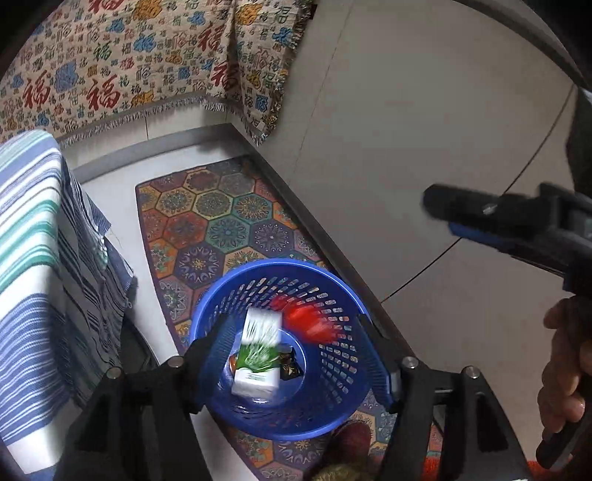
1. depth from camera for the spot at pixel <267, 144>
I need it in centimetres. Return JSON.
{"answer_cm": 64.6}
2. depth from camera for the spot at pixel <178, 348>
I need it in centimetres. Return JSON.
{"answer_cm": 43.0}
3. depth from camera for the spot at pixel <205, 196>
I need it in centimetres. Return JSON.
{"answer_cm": 68.5}
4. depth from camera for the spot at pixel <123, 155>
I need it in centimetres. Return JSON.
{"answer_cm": 62.1}
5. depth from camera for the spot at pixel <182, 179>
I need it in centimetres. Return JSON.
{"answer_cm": 70.1}
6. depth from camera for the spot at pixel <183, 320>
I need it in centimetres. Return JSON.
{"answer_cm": 46.7}
